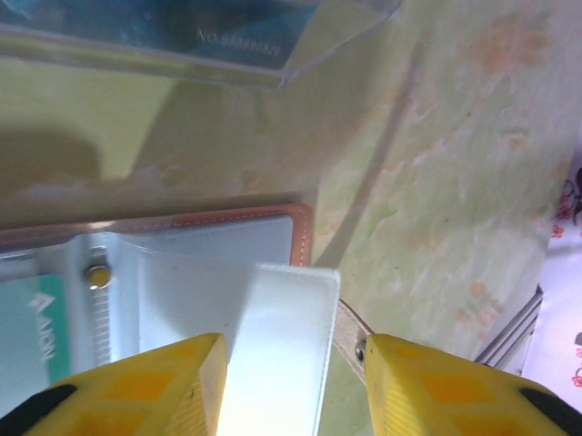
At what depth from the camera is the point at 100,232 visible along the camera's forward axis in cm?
9.3

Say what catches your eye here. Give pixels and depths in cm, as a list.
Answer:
- teal card [36, 318]: 8.3 cm

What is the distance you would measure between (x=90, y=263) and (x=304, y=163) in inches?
3.35

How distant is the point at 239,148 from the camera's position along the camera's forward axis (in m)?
0.122

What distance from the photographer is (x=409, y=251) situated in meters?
0.225

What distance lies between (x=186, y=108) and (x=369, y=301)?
0.495 ft

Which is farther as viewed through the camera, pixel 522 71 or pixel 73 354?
pixel 522 71

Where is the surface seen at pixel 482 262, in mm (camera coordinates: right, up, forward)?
(176, -41, 327)

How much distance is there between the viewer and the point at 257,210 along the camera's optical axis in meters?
0.133

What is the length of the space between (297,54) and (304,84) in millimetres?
11

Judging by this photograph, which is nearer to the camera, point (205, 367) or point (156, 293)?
point (205, 367)

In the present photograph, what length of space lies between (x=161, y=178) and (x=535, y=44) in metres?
0.313

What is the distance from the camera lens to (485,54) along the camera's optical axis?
0.225 m

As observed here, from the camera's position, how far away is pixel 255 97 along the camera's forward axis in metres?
0.121

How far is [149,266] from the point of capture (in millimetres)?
104

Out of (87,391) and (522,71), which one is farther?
(522,71)

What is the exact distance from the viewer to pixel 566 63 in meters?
0.344

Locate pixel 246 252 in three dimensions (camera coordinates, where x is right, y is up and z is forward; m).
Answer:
(-0.015, -0.012, 0.126)
